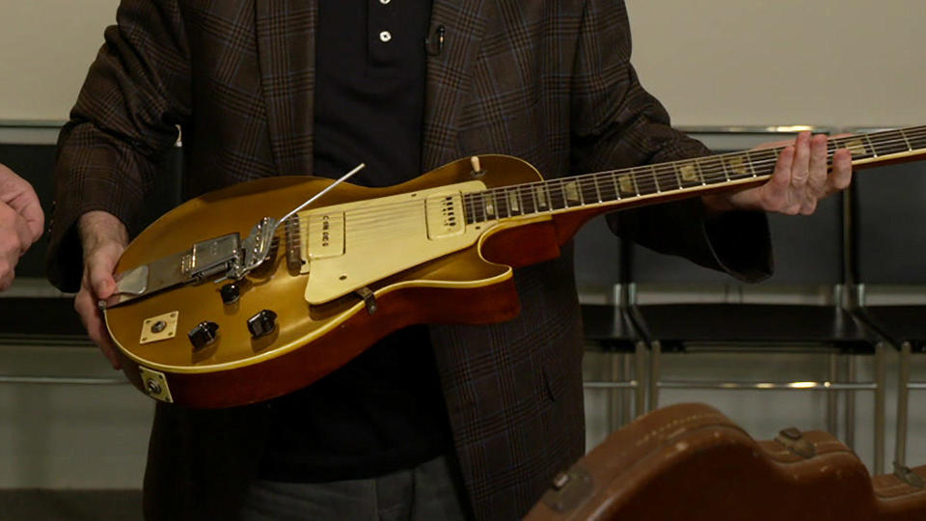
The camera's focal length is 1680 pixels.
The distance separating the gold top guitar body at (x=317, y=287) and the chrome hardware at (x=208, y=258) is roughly 0.13 metres.
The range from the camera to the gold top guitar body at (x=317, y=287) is 1.57 metres.
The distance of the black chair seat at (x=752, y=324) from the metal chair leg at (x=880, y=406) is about 0.28 metres.
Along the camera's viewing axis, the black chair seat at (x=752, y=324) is 2.98 metres out.
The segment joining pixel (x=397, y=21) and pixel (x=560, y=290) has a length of 0.34 metres.
